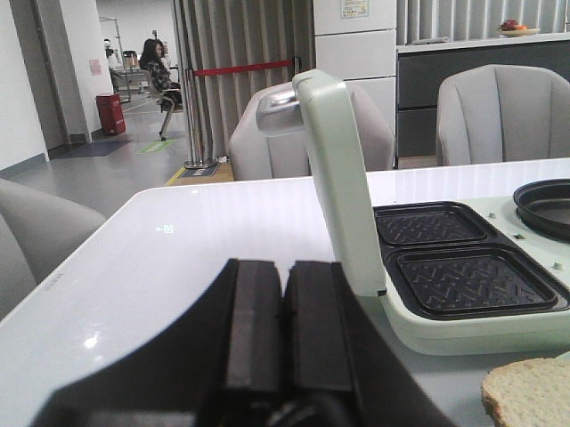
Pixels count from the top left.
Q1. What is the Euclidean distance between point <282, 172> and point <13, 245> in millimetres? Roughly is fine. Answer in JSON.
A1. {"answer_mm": 825}

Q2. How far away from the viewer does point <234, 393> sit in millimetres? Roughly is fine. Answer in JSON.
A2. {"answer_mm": 71}

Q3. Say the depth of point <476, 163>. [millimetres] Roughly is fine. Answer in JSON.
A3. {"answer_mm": 1336}

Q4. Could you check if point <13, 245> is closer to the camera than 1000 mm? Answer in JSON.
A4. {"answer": true}

